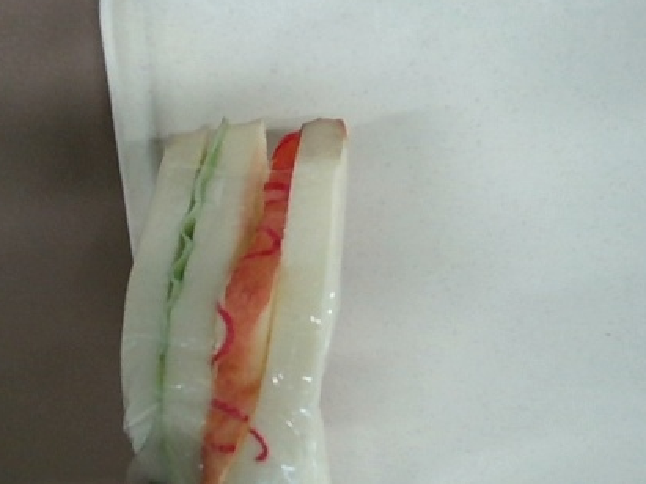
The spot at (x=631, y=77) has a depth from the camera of 199 mm.
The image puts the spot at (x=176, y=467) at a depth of 118 mm.
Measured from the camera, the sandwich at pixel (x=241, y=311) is 131 mm away.
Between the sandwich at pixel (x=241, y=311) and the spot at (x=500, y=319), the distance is 121 mm.
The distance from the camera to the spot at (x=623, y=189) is 210 mm.
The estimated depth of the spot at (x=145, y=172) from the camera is 193 mm.
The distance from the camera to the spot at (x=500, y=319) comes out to 220 mm.
